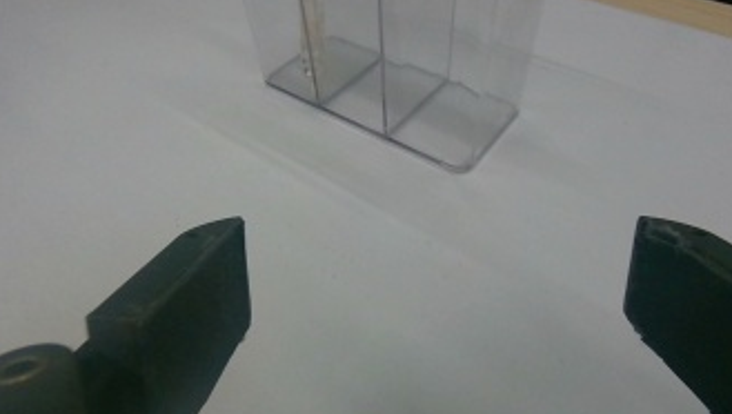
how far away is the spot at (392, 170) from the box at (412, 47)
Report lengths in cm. 5.5 centimetres.
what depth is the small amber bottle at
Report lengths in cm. I'd need a view that shows the small amber bottle, and this one doesn't.
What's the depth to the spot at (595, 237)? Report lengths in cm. 18.6 centimetres.
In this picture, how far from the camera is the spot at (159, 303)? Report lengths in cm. 6.7 centimetres.
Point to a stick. (308, 7)
